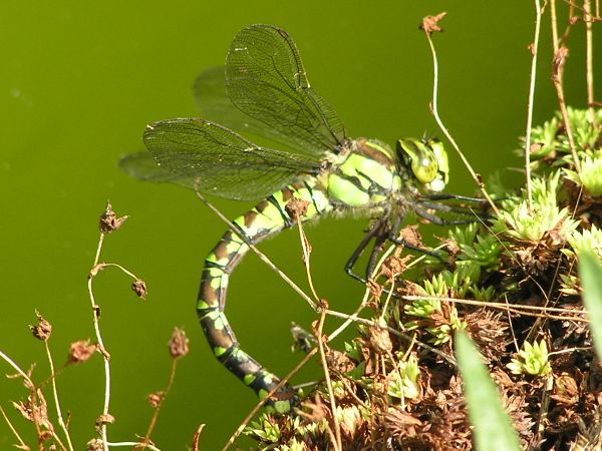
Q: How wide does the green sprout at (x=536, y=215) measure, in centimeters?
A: 1.0cm
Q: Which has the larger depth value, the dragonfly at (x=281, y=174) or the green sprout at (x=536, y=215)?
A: the dragonfly
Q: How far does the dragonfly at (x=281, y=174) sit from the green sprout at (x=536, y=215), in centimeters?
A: 6.9cm
